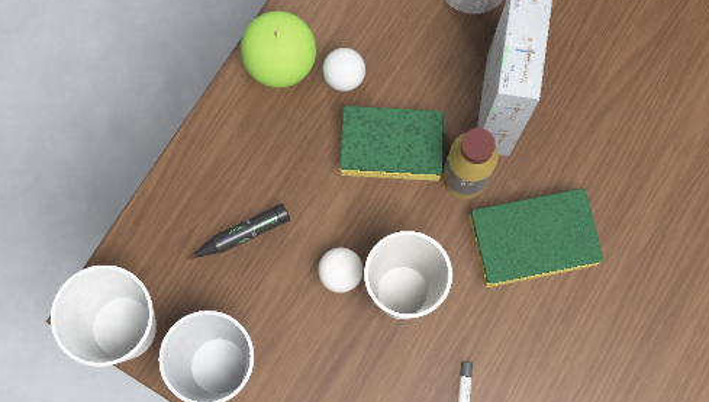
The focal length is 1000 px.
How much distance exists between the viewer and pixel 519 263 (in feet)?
3.131

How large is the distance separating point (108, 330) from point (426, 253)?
314 millimetres

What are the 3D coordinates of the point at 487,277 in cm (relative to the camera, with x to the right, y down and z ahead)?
(12.7, 7.3, 95.1)

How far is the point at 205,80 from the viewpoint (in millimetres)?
1713

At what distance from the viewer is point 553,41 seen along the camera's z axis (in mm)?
1038

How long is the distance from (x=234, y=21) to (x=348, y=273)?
2.988ft

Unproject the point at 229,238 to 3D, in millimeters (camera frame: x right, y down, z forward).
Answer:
(-120, 36, 966)

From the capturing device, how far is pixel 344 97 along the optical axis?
102.1cm

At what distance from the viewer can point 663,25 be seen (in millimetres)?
1043

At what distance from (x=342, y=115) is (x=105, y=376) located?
31.49 inches

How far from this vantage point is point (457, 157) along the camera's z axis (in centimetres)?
91.6

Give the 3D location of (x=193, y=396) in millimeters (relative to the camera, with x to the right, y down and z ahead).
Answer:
(-142, 173, 881)

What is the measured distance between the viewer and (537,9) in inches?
34.11

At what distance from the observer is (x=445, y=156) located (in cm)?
100.7

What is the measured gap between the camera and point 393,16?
1.043m

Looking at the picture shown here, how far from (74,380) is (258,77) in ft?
2.652
